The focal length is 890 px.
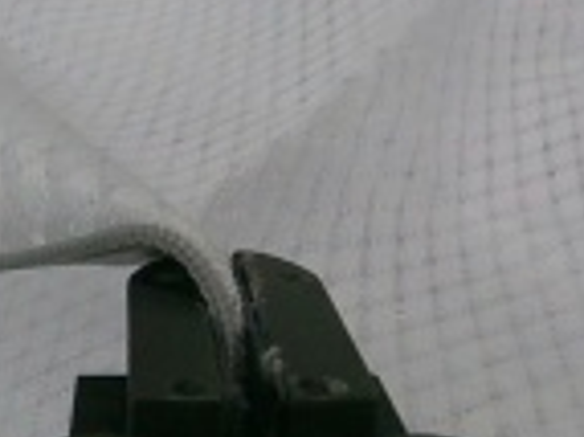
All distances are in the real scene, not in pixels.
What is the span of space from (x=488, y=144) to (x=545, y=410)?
0.228 feet

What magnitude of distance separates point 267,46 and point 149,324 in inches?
5.87

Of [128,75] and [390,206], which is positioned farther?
[128,75]

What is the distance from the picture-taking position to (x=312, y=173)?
0.199 m

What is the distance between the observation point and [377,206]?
0.193m

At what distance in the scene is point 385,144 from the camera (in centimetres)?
20.6

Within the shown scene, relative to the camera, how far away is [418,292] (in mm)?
177

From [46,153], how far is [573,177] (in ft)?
0.371

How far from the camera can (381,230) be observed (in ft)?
0.616

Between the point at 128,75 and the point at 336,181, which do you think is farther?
the point at 128,75

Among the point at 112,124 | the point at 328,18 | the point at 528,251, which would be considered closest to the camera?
the point at 528,251

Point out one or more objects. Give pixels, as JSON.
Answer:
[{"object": "mesh bag", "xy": [565, 120]}]

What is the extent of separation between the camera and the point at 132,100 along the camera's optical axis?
0.710 ft

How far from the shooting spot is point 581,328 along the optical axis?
17.1 centimetres

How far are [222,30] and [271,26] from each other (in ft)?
0.042

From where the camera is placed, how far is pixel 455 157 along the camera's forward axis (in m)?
0.204

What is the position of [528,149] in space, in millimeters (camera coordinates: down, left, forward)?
(-15, -51, 207)

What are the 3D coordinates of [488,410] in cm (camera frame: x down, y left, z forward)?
(3.4, -3.3, 15.8)
